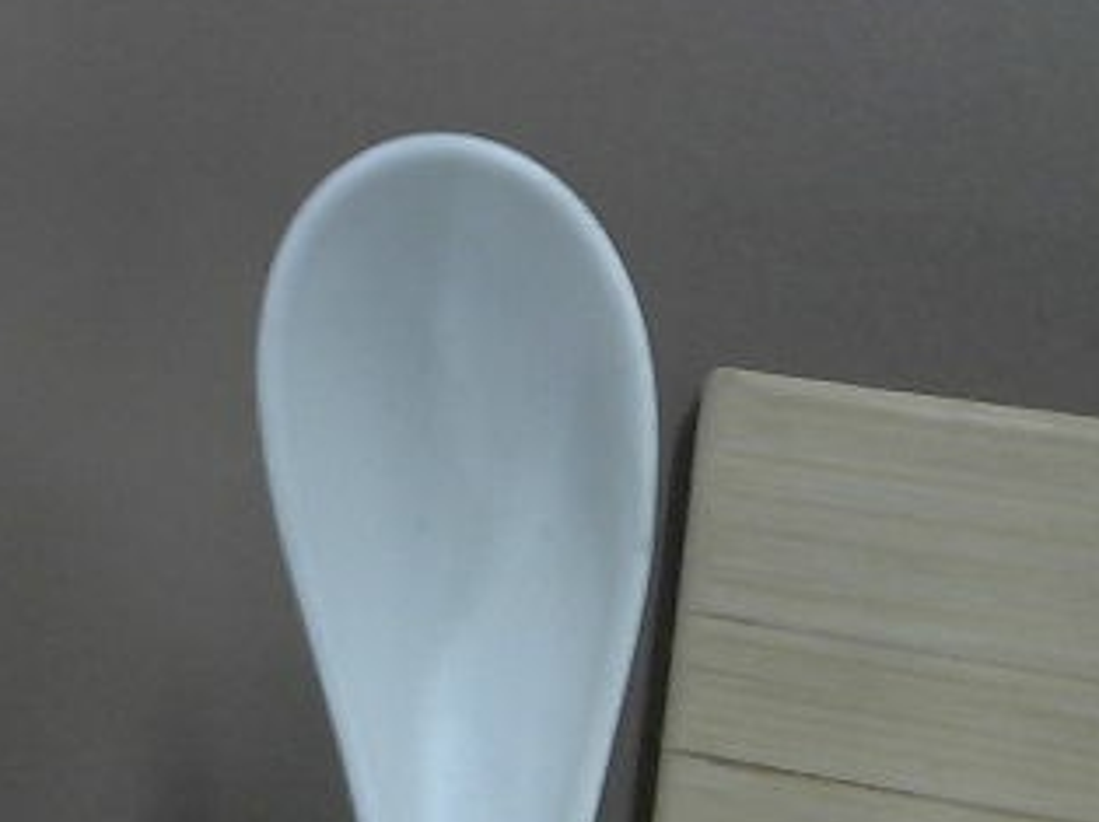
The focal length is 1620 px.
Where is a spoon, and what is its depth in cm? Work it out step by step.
Pixel: (453, 358)
Edges: (302, 603), (642, 603)
Apparent size = 642 - 302 = 340 px
True size ~ 3.4 cm
Distance from the camera = focal length * true size / apparent size = 1620 * 3.4 / 340 = 16.2 cm
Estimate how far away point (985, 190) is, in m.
0.283
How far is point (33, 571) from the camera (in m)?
0.308
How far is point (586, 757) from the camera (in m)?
0.157
